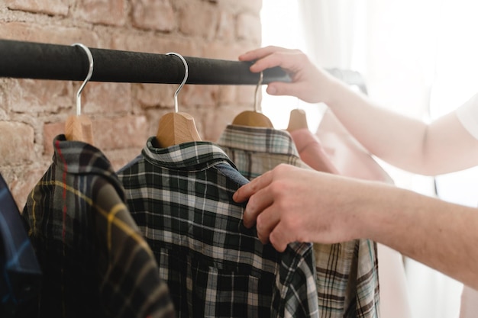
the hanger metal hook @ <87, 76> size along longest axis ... 0.079 m.
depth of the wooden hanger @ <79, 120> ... 0.790 m.
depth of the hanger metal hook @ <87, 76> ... 0.777 m.
